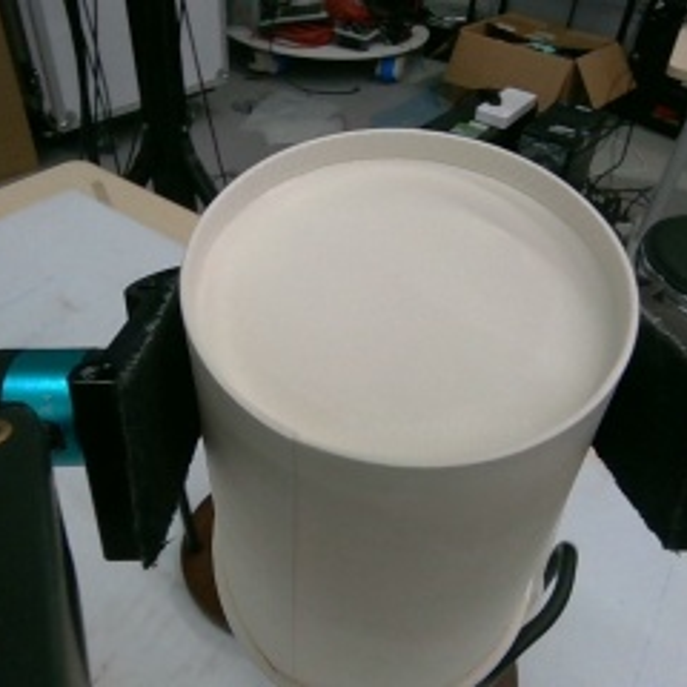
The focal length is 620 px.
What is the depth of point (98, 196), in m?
0.708
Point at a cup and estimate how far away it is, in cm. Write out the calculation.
Position in the image: (405, 416)
Edge pixels: (201, 407), (605, 407)
Span in the image = 605 - 201 = 404 px
Real span ~ 5.1 cm
Depth = focal length * real span / span in the image = 620 * 5.1 / 404 = 7.8 cm
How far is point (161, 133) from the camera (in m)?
1.447
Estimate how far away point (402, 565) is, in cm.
8.2
